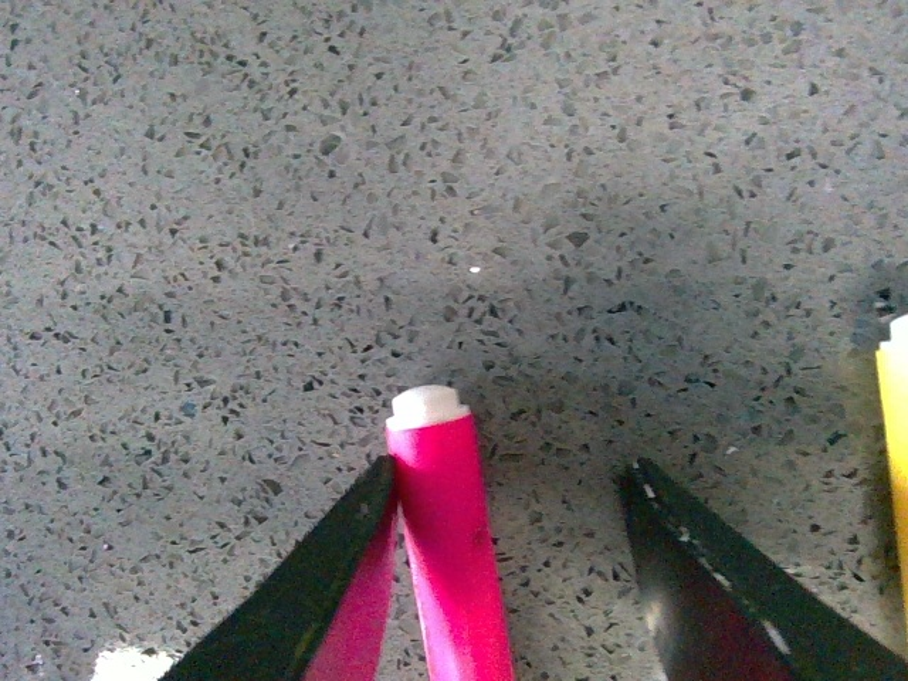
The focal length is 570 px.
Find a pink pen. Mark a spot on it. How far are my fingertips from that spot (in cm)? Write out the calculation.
Where the fingertips would meet: at (498, 474), depth ≈ 10.0 cm
Pink pen: at (433, 446), depth ≈ 9.6 cm
Forward = object depth - fingertip depth = 9.6 - 10.0 = -0.4 cm
Right of the fingertips ≈ -1.1 cm
Down from the fingertips ≈ -0.6 cm
Distance = sqrt(forward^2 + right^2 + down^2) = sqrt((-0.4)^2 + (-1.1)^2 + (-0.6)^2) = 1.3 cm
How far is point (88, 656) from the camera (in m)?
0.123
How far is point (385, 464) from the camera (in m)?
0.095
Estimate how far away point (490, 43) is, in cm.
10.7
